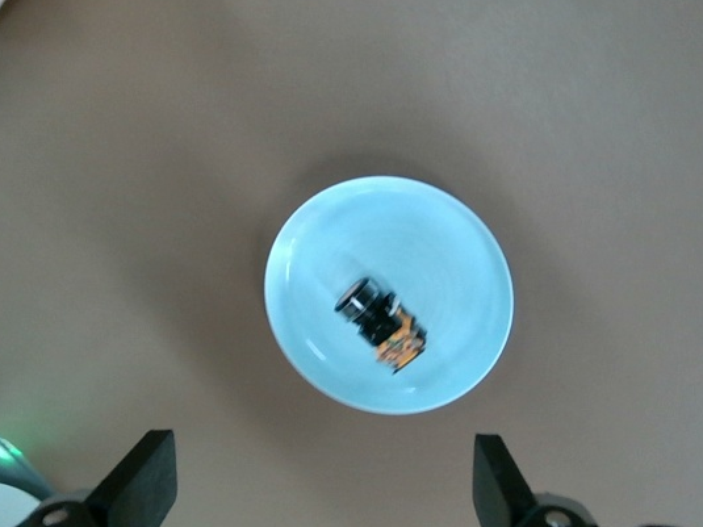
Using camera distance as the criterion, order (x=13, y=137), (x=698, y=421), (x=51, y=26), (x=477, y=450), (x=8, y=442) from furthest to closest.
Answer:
(x=8, y=442), (x=13, y=137), (x=51, y=26), (x=698, y=421), (x=477, y=450)

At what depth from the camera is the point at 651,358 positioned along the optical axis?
1.187ft

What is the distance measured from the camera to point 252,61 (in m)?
0.365

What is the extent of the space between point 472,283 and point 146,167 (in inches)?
10.65

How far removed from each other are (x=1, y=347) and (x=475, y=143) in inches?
18.84

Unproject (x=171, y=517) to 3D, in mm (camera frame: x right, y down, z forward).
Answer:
(-181, 255, 512)

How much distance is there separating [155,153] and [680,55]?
0.372 meters

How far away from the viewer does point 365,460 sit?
44.1 centimetres

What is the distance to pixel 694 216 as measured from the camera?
329 millimetres

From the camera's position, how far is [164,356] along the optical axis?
0.456m

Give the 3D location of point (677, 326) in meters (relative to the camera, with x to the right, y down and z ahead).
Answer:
(0.230, 0.045, 0.351)

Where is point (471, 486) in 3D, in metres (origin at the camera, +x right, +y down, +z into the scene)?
(0.101, 0.189, 0.426)

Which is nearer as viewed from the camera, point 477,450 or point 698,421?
point 477,450

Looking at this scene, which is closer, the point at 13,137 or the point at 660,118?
the point at 660,118

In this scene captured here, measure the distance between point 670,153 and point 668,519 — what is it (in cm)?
28.8

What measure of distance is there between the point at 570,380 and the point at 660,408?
67mm

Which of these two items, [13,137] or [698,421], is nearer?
[698,421]

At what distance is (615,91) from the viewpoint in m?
0.319

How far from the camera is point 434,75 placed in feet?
1.117

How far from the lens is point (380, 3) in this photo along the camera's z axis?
0.335 metres

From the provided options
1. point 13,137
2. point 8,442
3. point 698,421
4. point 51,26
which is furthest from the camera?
point 8,442

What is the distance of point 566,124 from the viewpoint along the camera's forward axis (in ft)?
1.084

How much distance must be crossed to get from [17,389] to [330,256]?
36.0 centimetres
